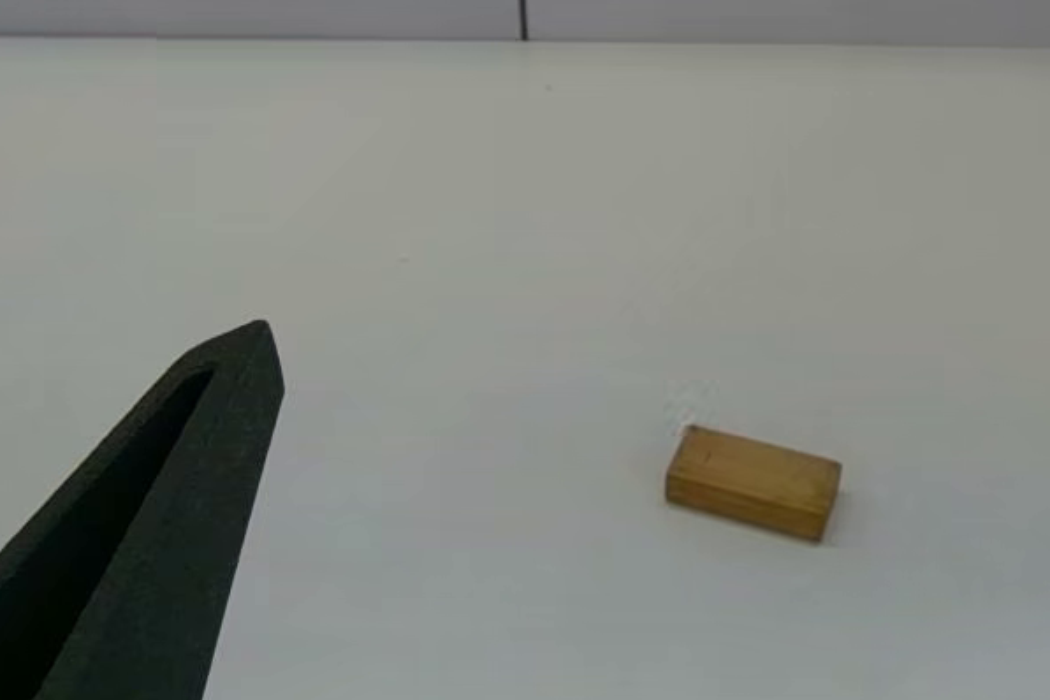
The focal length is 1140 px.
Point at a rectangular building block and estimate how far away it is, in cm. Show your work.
Location: (743, 479)
Edge pixels: (672, 460), (832, 503)
Apparent size = √((832 - 672)² + (503 - 460)²) = 166 px
Actual size ≈ 5.4 cm
Depth = focal length · actual size / apparent size = 1140 · 5.4 / 166 = 37.1 cm
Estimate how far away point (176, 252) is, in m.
0.51
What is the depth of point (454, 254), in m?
0.50
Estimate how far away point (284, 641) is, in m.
0.35
